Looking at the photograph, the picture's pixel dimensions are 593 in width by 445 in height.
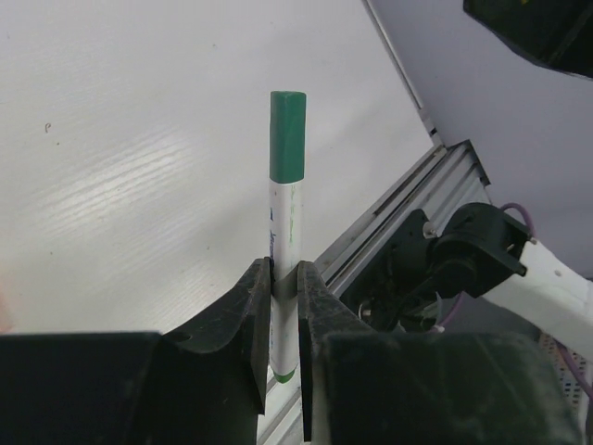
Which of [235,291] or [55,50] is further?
[55,50]

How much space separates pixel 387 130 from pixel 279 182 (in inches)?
16.43

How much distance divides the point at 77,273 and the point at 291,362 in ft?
0.595

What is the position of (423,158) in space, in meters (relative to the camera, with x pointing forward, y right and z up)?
(0.556, 0.192, 0.107)

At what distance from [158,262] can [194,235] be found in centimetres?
3.8

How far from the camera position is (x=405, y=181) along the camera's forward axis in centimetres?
51.8

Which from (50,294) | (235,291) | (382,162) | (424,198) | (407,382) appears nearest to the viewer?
(407,382)

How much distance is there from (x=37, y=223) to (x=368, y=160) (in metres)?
0.360

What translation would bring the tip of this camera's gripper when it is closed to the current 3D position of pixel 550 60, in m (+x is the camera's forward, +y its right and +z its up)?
(0.042, 0.140, 0.105)

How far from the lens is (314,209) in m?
0.399

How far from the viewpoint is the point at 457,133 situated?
61.8cm

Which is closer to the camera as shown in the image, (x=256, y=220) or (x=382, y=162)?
(x=256, y=220)

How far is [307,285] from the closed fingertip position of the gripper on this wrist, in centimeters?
4.0

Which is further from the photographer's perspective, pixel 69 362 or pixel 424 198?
pixel 424 198

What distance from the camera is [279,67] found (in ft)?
1.329

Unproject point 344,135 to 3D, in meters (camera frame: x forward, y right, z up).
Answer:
(0.450, 0.056, 0.114)

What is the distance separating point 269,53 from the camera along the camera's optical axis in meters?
0.400

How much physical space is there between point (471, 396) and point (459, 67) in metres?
0.638

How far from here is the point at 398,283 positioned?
42.8 centimetres

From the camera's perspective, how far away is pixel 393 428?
0.029 metres

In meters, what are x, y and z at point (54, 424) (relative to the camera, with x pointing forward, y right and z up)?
(0.029, -0.020, -0.016)

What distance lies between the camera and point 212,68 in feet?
1.154

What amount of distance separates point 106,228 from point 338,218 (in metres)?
0.242

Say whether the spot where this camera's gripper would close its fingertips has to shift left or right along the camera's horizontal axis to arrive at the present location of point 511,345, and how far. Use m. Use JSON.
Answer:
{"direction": "right", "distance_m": 0.025}

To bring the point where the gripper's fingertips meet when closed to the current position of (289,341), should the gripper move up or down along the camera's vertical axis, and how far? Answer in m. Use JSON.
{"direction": "down", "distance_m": 0.033}

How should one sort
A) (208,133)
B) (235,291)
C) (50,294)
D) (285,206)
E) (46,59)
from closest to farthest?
(235,291)
(285,206)
(50,294)
(46,59)
(208,133)

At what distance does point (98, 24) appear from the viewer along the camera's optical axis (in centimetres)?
29.3
